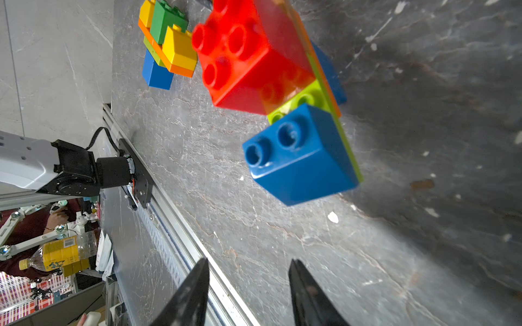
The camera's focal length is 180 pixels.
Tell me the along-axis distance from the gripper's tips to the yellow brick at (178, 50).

In the pointing direction, the distance still to close between the jaws and the yellow brick at (178, 50) is 0.191 meters.

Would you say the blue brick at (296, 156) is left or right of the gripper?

To grasp the blue brick at (296, 156), the jaws have to slide right.

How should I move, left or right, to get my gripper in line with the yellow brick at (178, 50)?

Measured against the claw, the yellow brick at (178, 50) lies left.

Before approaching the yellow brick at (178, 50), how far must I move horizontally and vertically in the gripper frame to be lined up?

The in-plane displacement from the gripper axis to the yellow brick at (178, 50) amounts to 0.090 meters to the left and 0.103 meters up.

